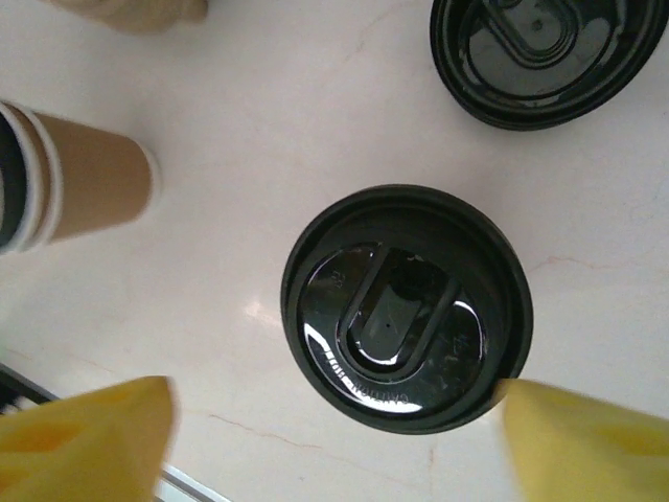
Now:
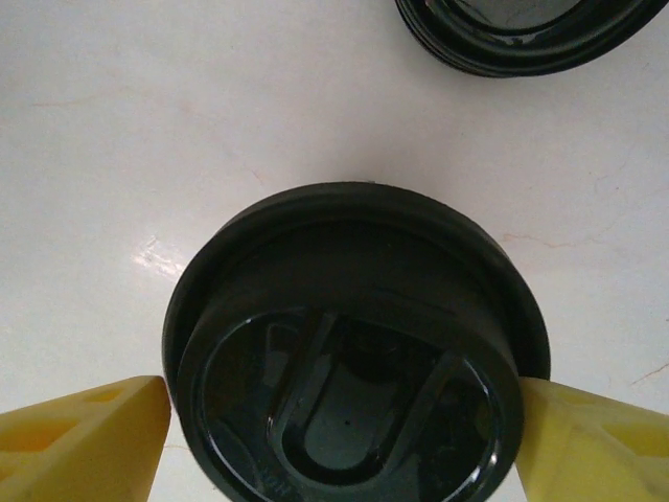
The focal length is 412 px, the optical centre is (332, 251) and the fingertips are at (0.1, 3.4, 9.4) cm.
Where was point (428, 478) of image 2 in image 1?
[437, 380]
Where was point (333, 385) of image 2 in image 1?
[382, 299]
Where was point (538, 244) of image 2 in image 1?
[581, 265]
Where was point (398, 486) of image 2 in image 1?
[417, 384]
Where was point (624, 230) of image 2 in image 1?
[663, 253]
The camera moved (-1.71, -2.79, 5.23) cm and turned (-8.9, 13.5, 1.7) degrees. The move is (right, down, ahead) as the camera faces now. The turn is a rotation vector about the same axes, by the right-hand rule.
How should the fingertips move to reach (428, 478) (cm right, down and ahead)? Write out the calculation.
Match in image 1: (437, 380)
Lens distortion: small
Corrected for the turn = (437, 380) rotated by (8.9, -13.5, -1.7) degrees = (338, 308)
Shift in y = 308 - 478 = -170 px
Pixels from centre = 308 - 251 = 57 px
Depth = (focal length · move down - pixels from centre · move ahead) / shift = (412 · (-2.79) - 57 · 5.23) / (-170) = (-1149.48 - 298.11) / (-170) = -1447.59 / (-170) = 8.5 cm
Right of the camera = (x - centre x) · depth / focal length = (428 - 332) · 8.5 / 412 = 2.0 cm
Down from the camera = (y - centre y) · depth / focal length = (478 - 251) · 8.5 / 412 = 4.7 cm
Offset = (right, down, depth) - fingertips = (2.0, 4.7, 8.5) - (0.1, 3.4, 9.4) = (1.9, 1.3, -0.9) cm
Would the fingertips close on that exact spot? yes
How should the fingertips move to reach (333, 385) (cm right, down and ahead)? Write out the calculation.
Match in image 1: (382, 299)
Lens distortion: small
Corrected for the turn = (382, 299) rotated by (8.9, -13.5, -1.7) degrees = (285, 234)
Shift in y = 234 - 385 = -151 px
Pixels from centre = 234 - 251 = -17 px
Depth = (focal length · move down - pixels from centre · move ahead) / shift = (412 · (-2.79) - (-17) · 5.23) / (-151) = (-1149.48 - (-88.91)) / (-151) = -1060.57 / (-151) = 7.0 cm
Right of the camera = (x - centre x) · depth / focal length = (333 - 332) · 7.0 / 412 = 0.0 cm
Down from the camera = (y - centre y) · depth / focal length = (385 - 251) · 7.0 / 412 = 2.3 cm
Offset = (right, down, depth) - fingertips = (0.0, 2.3, 7.0) - (0.1, 3.4, 9.4) = (-0.1, -1.1, -2.4) cm
Would the fingertips close on that exact spot? no
